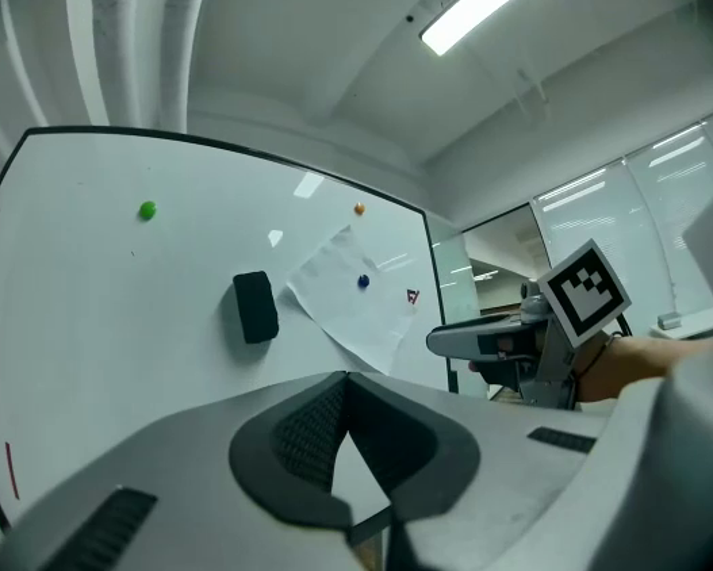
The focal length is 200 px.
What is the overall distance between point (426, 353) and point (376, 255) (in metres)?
0.319

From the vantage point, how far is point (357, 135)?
2.012 meters

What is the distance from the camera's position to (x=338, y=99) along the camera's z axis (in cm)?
146.6

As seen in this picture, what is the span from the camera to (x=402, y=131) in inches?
82.37

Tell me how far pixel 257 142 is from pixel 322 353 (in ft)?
5.716

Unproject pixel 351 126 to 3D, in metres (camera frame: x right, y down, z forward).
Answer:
(-0.048, -1.836, 1.977)

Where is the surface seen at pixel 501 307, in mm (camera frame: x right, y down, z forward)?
(1864, 306, 2343)

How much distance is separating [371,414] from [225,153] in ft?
1.651

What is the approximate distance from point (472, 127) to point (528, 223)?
1.383 meters

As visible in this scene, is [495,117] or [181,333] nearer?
[181,333]

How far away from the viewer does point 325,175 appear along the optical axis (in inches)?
18.98

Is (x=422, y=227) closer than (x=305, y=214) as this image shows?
No

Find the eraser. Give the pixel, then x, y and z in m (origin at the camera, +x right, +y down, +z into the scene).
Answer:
[255,307], at (-0.158, 0.036, 0.298)

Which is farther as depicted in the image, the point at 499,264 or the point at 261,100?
the point at 499,264

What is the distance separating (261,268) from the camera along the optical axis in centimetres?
34.8

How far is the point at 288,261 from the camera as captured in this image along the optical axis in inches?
15.03

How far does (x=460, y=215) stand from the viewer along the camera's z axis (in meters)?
2.486

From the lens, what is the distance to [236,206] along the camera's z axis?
1.102 ft
